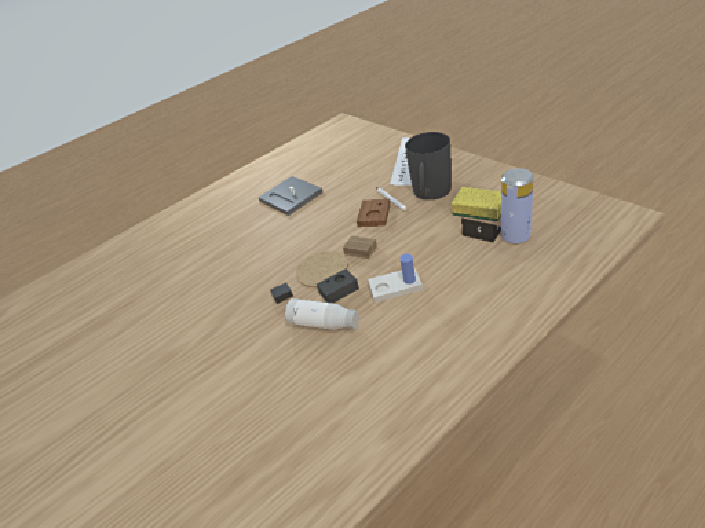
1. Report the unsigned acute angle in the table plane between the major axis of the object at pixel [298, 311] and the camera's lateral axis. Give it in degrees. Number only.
20
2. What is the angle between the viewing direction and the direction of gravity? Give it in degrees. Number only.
51
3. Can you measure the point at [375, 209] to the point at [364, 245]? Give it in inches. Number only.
5
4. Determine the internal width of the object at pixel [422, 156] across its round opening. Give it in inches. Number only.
4
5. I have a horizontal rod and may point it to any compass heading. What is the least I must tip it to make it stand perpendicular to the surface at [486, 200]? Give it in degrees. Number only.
89
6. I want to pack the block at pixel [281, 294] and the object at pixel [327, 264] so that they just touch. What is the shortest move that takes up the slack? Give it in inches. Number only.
1
